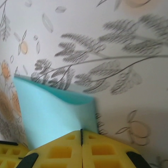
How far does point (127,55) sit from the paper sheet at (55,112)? around 2.7 in
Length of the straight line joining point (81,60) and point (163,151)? around 2.4 in
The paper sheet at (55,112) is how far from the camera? around 4.1 in
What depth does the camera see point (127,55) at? around 2.4 in
